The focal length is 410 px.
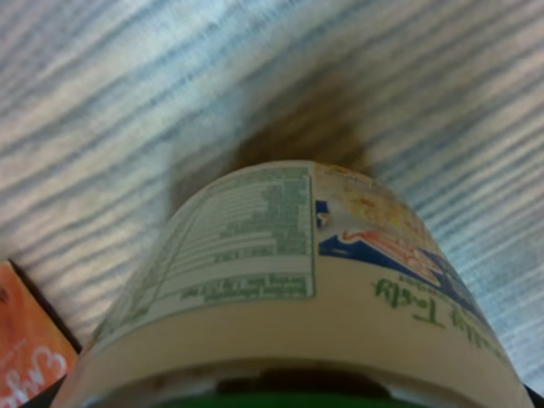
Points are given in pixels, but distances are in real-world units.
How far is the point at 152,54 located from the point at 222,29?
0.02 metres

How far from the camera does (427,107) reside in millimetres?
107

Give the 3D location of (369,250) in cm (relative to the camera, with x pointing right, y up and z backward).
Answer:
(1.7, -0.8, -6.8)

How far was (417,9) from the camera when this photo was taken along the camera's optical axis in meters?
0.10

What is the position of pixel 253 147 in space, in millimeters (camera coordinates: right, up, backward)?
(-5, 16, -114)

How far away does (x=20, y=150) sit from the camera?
4.67 inches

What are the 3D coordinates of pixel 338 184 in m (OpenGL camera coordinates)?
(0.015, 0.005, -0.091)

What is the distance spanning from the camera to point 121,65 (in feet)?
0.36

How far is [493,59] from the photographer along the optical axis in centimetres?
10.2

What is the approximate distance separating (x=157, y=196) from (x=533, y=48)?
0.361 feet

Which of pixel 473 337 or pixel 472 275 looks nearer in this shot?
pixel 473 337

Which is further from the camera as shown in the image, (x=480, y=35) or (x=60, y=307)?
(x=60, y=307)

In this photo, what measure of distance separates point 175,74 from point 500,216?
0.332 ft

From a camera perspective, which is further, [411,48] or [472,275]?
[472,275]

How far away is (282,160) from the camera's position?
0.376ft

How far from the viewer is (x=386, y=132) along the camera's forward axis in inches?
4.34

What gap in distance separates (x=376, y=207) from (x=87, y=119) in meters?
0.08

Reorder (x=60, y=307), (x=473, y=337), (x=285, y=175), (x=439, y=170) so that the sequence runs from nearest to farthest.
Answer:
(x=473, y=337), (x=285, y=175), (x=439, y=170), (x=60, y=307)

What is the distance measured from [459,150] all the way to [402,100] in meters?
0.02

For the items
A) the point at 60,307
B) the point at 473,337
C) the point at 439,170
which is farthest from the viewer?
the point at 60,307

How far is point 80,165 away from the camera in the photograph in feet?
0.39

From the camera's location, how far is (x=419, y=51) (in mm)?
103

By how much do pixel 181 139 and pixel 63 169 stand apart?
3.6 cm
